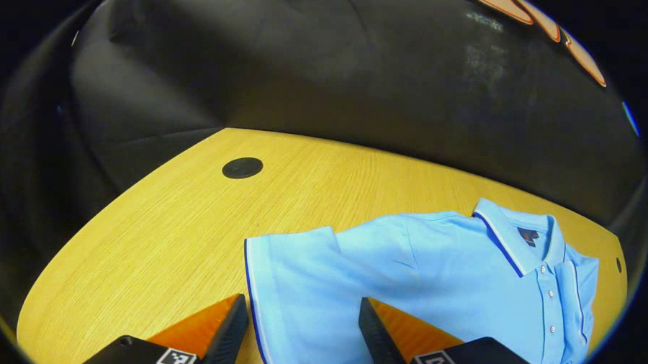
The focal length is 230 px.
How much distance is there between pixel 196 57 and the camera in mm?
273

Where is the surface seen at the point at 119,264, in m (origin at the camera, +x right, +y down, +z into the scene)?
(-0.173, 0.073, 0.125)

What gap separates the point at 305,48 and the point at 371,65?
8.5 cm

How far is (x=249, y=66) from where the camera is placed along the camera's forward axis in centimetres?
28.0

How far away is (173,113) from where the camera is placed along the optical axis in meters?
0.346

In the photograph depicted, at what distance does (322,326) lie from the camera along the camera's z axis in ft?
0.381

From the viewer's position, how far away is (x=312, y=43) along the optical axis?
0.242 meters

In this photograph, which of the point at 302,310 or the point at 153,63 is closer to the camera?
the point at 302,310

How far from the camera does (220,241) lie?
0.535 feet

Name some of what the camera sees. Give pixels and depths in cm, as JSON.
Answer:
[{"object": "black cloth wall", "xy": [314, 57], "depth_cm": 25.6}, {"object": "wooden table", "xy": [170, 237], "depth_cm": 16.1}, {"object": "blue shirt", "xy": [458, 287], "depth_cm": 14.7}]

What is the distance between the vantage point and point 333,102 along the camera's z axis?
30.1cm

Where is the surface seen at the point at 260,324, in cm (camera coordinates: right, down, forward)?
(-3.8, 9.8, 11.2)

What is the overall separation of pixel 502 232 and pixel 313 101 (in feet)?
0.988

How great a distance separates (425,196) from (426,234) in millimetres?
62

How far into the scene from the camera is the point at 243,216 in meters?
0.189

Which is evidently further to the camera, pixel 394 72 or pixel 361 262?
pixel 394 72

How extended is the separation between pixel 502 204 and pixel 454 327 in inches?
8.33
